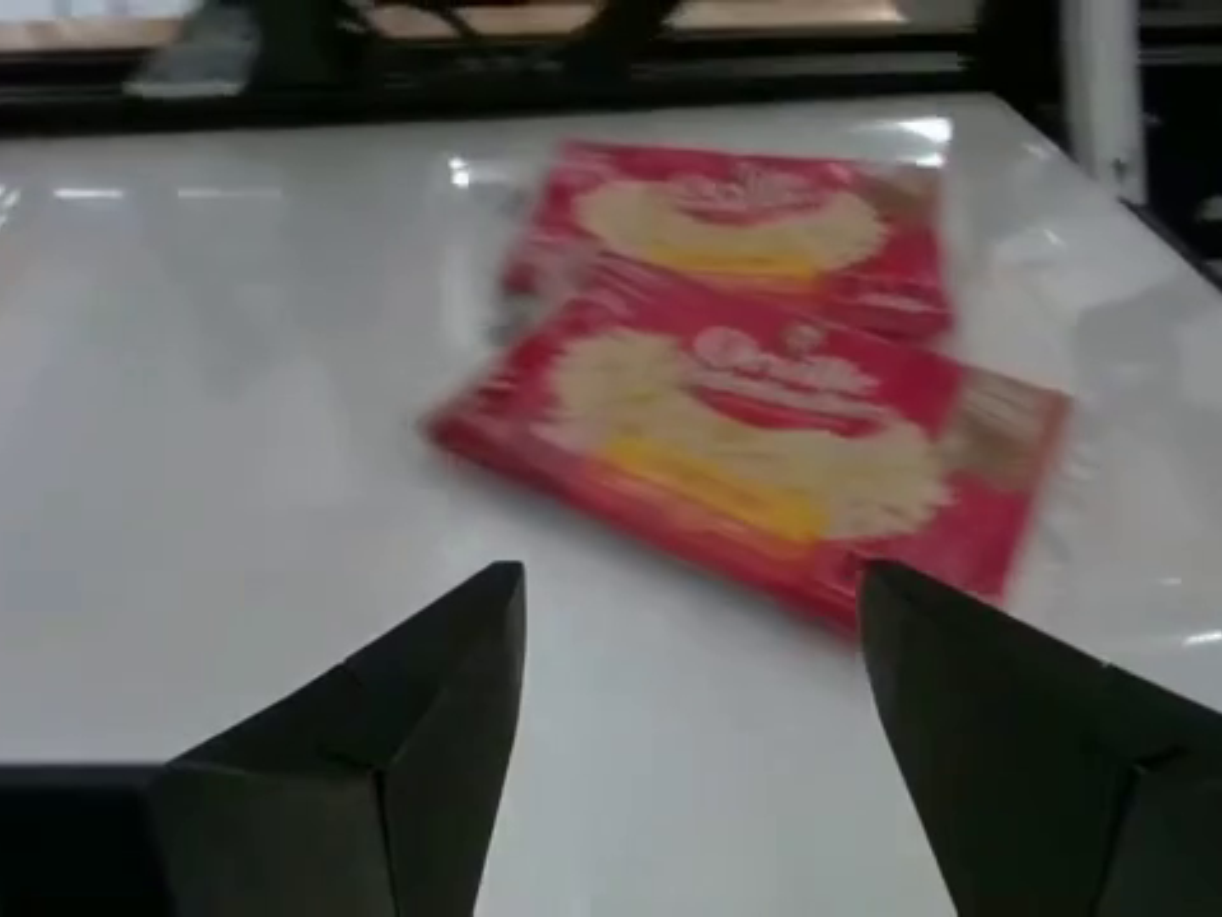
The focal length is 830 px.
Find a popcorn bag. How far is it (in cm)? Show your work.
Location: (782, 444)
Edges: (498, 364), (1021, 534)
Apparent size = √((1021 − 498)² + (534 − 364)²) = 550 px
Physical size ≈ 15.3 cm
Distance from the camera = focal length × physical size ÷ apparent size = 830 × 15.3 ÷ 550 = 23.1 cm
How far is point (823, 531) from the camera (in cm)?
20.9
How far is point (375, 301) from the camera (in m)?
0.304
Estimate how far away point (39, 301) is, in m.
0.304
